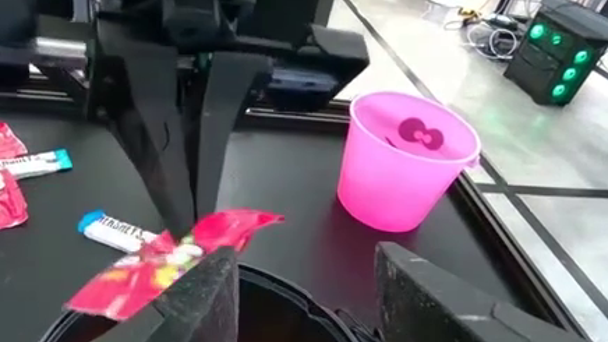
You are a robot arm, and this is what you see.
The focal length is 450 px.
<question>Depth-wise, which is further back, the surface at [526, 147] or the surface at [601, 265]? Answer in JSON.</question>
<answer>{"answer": "surface at [526, 147]"}</answer>
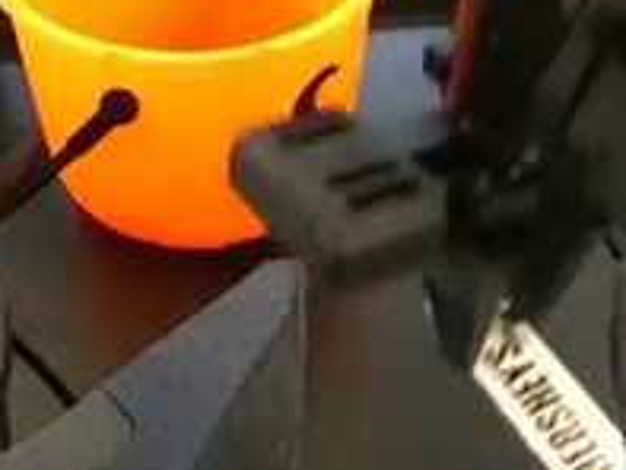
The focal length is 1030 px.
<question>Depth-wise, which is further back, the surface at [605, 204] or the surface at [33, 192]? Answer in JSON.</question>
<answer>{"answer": "surface at [33, 192]"}</answer>
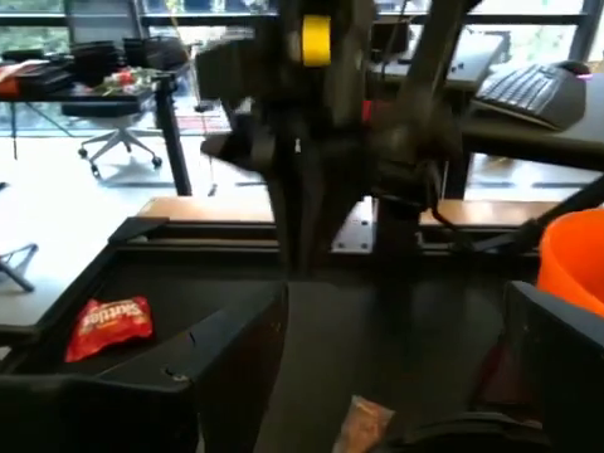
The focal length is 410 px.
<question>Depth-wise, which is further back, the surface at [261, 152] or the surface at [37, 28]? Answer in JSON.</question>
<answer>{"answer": "surface at [37, 28]"}</answer>
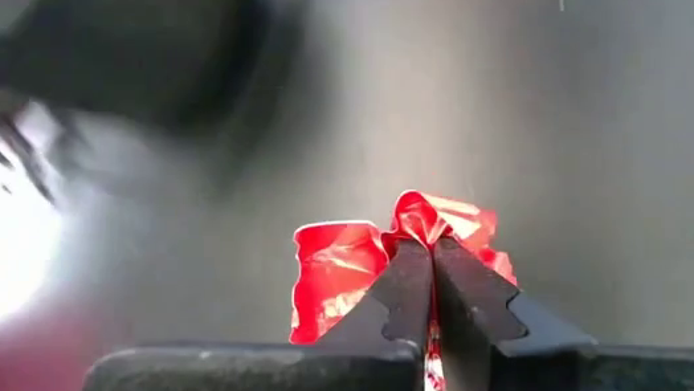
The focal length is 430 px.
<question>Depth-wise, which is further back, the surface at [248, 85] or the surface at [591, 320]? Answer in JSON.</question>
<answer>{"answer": "surface at [248, 85]"}</answer>
